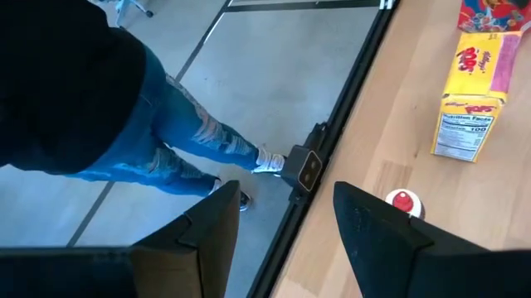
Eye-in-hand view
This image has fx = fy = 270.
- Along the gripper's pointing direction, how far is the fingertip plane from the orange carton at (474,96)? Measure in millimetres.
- 114 millimetres.
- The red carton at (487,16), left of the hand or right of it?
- Right.
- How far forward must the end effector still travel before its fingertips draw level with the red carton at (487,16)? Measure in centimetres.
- 26.8 centimetres.
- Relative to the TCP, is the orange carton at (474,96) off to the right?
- Yes.
